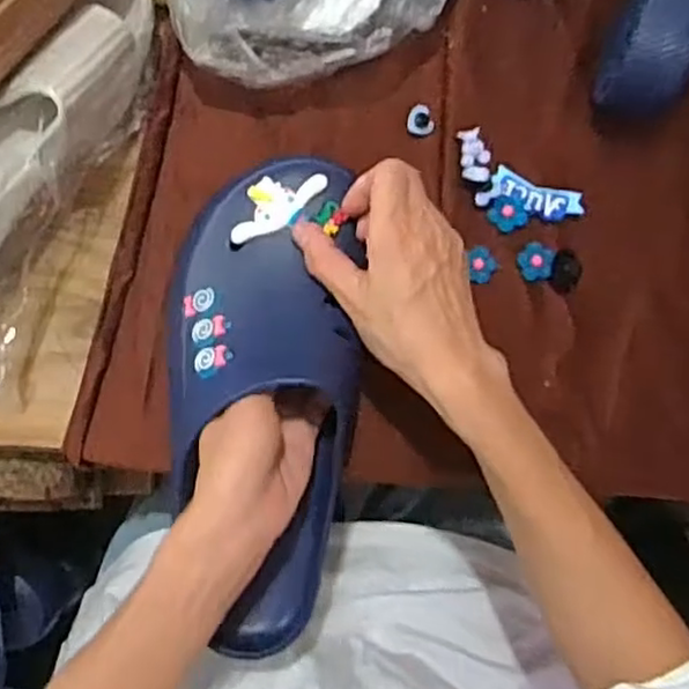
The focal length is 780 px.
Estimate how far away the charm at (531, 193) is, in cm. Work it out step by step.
Endpoints: (490, 180), (585, 214)
Real size: about 6.9 cm
Apparent size = sqrt((585 - 490)^2 + (214 - 180)^2) = 101 px
Distance from the camera = focal length * real size / apparent size = 780 * 6.9 / 101 = 53.3 cm
